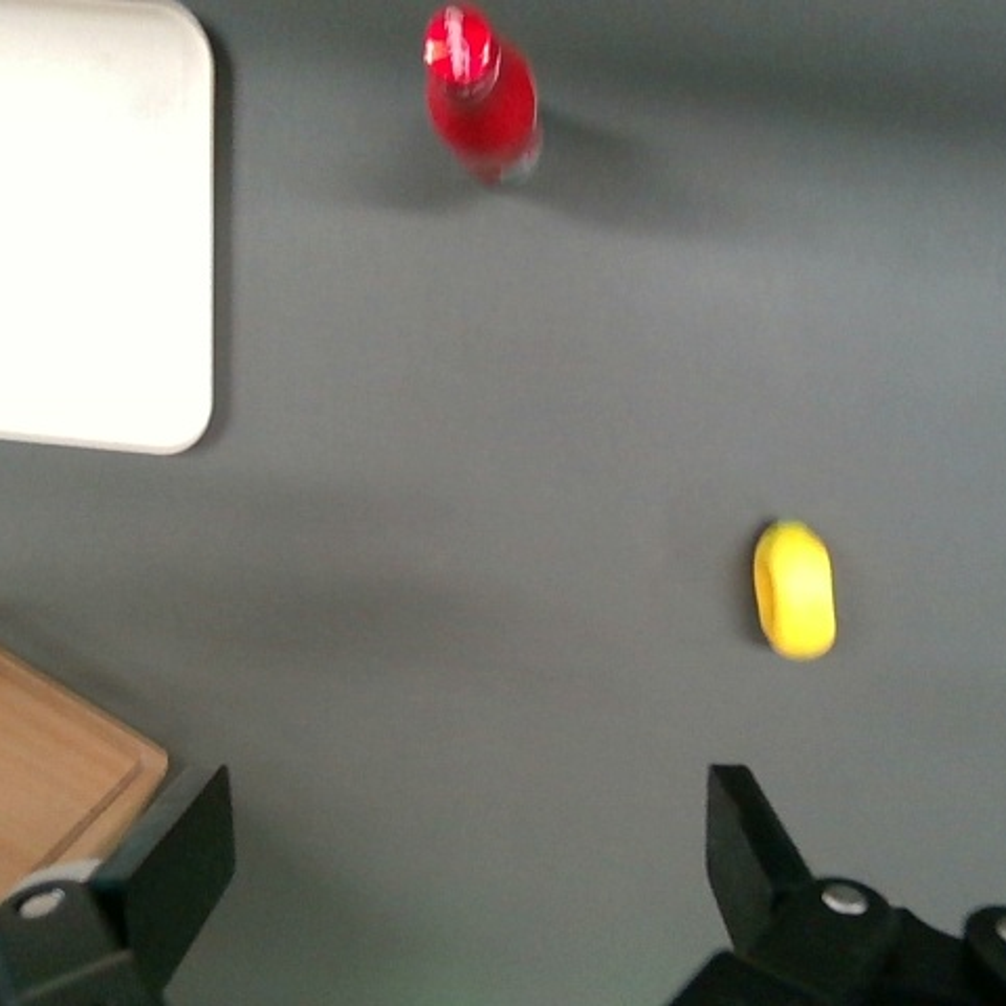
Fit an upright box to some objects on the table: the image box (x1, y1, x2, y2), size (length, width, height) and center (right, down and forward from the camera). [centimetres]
- yellow block: [754, 522, 836, 660]; [8.0, 4.2, 5.3]; [17.8, 5.2, 50.5] cm

